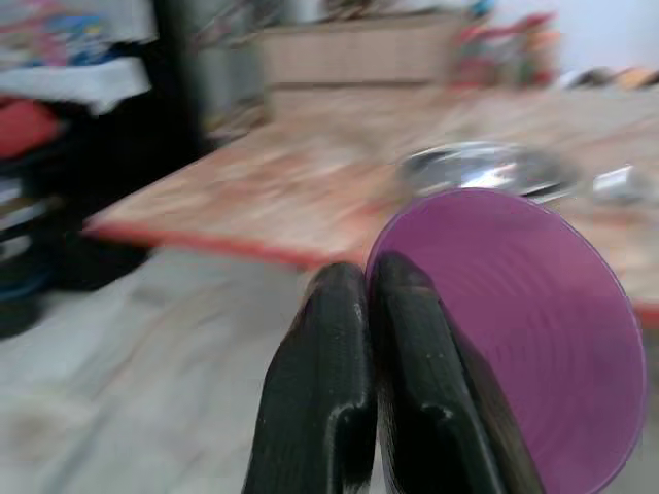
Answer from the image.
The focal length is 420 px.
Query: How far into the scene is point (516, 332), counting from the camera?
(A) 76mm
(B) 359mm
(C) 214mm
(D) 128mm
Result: D
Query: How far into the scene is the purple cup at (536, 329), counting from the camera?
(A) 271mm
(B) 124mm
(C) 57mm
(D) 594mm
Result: B
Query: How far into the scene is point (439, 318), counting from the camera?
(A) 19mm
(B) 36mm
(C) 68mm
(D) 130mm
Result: C
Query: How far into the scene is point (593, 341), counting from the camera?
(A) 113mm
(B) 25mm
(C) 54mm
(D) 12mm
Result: A
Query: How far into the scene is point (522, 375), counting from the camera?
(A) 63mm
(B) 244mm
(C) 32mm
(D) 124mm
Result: D
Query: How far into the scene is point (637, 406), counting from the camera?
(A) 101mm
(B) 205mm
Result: A
